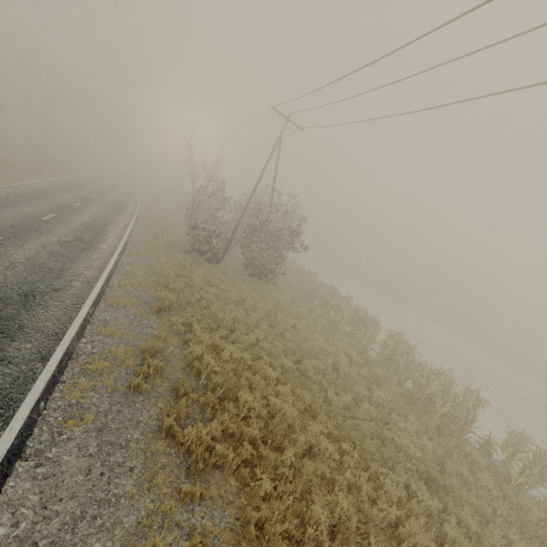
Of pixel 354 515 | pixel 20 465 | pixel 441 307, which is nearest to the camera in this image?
pixel 20 465

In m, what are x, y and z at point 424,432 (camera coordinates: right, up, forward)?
(5.24, -5.50, 9.49)

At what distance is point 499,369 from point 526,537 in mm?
27826

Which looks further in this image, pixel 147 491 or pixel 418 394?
pixel 418 394

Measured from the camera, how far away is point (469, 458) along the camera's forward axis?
907 centimetres

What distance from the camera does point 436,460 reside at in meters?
8.02

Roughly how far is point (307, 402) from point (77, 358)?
6347mm

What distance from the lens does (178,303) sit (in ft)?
38.5

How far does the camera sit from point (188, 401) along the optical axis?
6.34 m

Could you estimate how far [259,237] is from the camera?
60.6 ft

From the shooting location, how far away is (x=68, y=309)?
796cm

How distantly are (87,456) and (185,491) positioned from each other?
70.2 inches

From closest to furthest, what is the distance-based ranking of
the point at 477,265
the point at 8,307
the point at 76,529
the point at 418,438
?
the point at 76,529 → the point at 8,307 → the point at 418,438 → the point at 477,265

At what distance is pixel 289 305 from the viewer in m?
17.5

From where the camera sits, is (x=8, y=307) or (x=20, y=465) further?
(x=8, y=307)

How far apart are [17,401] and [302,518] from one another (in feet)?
18.8

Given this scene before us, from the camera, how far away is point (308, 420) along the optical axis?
8242 millimetres

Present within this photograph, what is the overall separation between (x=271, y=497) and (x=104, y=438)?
339 centimetres

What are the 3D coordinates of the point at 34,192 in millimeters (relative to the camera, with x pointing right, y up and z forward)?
(-15763, 5329, 18047)

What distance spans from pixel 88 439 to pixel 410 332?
29.3 metres

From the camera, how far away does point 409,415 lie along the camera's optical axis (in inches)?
388

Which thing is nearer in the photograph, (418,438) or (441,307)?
(418,438)
